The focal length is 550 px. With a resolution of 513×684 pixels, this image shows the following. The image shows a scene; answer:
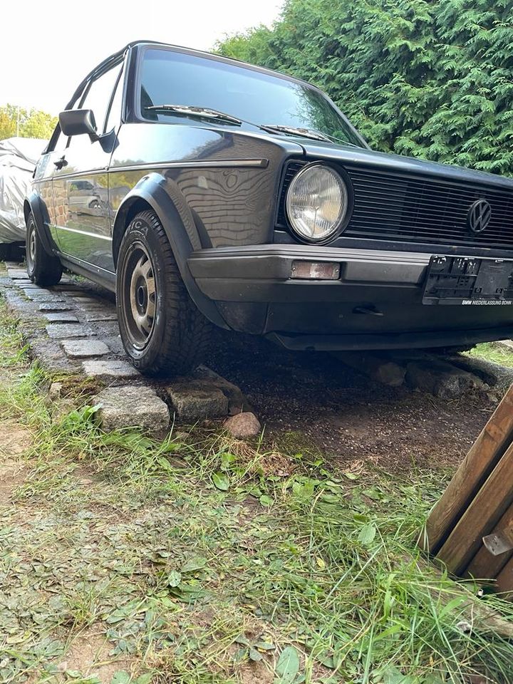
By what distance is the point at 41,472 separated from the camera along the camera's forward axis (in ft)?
5.94

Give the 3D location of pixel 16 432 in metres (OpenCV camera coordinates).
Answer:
(-0.91, 0.35, 2.08)

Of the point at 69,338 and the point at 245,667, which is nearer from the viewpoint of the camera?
the point at 245,667

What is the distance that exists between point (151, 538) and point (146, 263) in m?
1.39

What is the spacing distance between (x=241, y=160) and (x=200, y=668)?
1538mm

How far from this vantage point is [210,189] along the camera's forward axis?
6.80 feet

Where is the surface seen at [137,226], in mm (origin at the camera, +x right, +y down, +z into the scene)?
(-544, -531, 2506)

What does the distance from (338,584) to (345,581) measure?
4 cm

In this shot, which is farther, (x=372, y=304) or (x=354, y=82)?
(x=354, y=82)

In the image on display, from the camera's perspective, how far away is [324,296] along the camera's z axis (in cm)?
189

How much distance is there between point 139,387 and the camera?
2.33 meters

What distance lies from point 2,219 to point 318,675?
23.0 ft

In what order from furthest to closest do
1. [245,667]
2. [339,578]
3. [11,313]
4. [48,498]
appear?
[11,313] > [48,498] > [339,578] > [245,667]

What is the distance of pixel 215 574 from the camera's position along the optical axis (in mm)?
1359

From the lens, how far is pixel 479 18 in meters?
5.40

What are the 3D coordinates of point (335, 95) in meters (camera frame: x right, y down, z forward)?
(1.05, -3.27, 7.23)

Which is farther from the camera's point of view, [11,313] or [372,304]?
[11,313]

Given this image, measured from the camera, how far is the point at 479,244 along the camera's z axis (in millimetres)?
2371

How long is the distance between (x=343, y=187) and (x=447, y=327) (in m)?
0.95

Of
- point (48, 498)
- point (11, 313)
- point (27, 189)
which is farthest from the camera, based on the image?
point (27, 189)

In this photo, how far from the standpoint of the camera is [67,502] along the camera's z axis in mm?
1631

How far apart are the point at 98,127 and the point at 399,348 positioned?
7.58 ft

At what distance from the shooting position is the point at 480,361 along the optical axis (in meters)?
3.21
